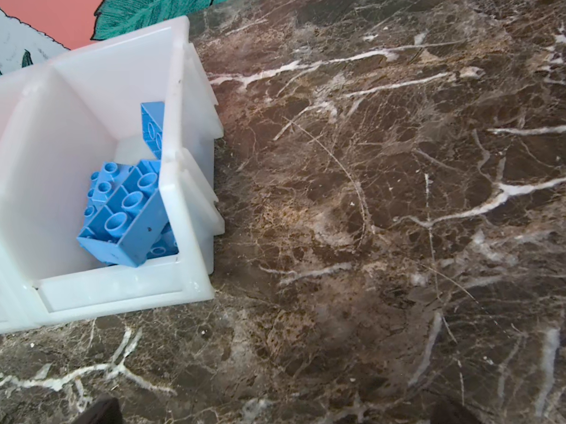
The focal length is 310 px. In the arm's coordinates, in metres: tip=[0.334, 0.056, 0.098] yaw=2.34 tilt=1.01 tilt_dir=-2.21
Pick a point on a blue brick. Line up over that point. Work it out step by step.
Blue brick: pixel (152, 108)
Going straight down, the gripper lands at: (308, 420)
Error right in the picture ≈ -0.109 m
Error up in the picture ≈ 0.210 m
Picture right, in the arm's axes = (cos(yaw), sin(yaw)) = (cos(2.34), sin(2.34)) = (-0.696, 0.718)
Picture up, in the arm's axes = (-sin(yaw), cos(yaw)) = (-0.718, -0.696)
Move = error right × picture right + error up × picture up = -0.109 × (-0.696, 0.718) + 0.210 × (-0.718, -0.696) = (-0.075, -0.224) m
New position = tip + move = (0.334, 0.056) + (-0.075, -0.224) = (0.259, -0.168) m
Distance to move = √((-0.075)² + (-0.224)²) = 0.236 m
Lined up to begin with (within 0.02 m)? 0.236 ≥ 0.02, so no
